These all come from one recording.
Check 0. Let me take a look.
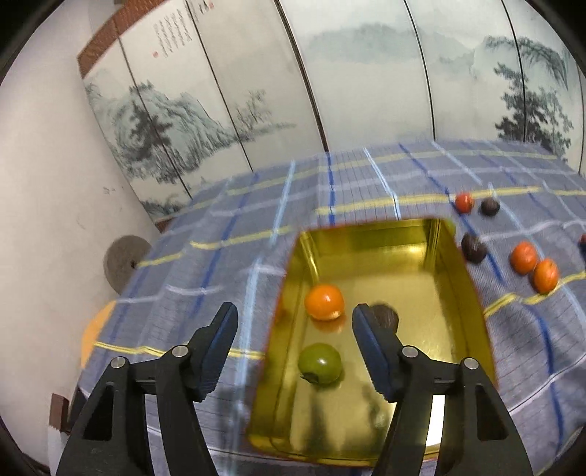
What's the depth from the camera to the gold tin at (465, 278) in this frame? 16.1 centimeters
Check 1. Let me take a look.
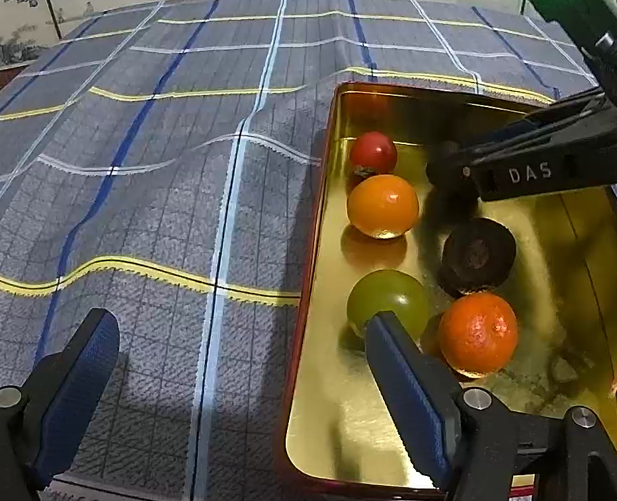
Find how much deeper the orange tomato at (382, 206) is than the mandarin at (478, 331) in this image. 4.7 centimeters
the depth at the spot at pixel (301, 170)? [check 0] 55.4 centimeters
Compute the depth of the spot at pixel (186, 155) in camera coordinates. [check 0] 117.8 centimeters
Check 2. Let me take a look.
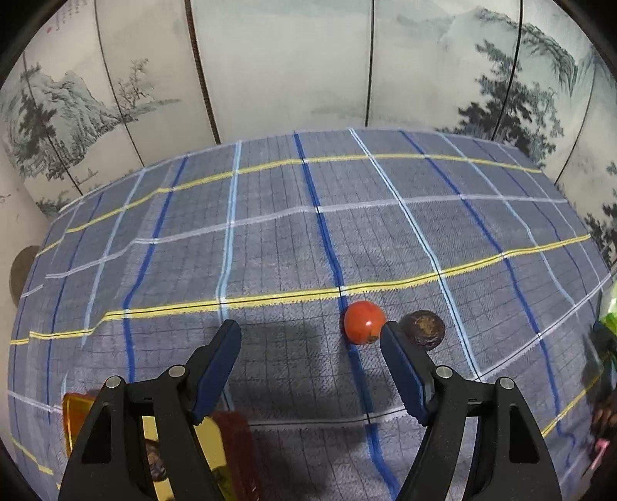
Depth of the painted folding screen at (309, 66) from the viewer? 50.6 centimeters
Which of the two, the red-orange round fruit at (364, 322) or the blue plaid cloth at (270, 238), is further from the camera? the blue plaid cloth
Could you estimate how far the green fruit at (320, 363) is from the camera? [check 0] 16.0 centimeters
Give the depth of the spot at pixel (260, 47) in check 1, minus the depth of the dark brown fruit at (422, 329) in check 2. 24.3 centimeters
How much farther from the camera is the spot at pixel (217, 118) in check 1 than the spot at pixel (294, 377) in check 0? 12.6 centimeters
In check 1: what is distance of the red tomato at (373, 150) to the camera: 24.2 centimeters
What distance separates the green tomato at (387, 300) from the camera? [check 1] 16.7 centimeters
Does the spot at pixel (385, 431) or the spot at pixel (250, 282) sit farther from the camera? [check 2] the spot at pixel (250, 282)
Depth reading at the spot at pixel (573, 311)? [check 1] 19.8 centimeters
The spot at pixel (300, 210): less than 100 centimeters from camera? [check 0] yes
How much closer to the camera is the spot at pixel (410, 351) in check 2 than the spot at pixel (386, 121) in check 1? 18.4 centimeters
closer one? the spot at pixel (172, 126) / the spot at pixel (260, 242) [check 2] the spot at pixel (260, 242)
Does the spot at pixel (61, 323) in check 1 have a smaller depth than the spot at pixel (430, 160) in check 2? yes
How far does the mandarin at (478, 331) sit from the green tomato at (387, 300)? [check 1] 4.3 centimeters
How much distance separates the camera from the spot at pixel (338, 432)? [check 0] 13.4 centimeters
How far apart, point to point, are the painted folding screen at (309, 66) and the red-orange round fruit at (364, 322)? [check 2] 69.3 centimeters
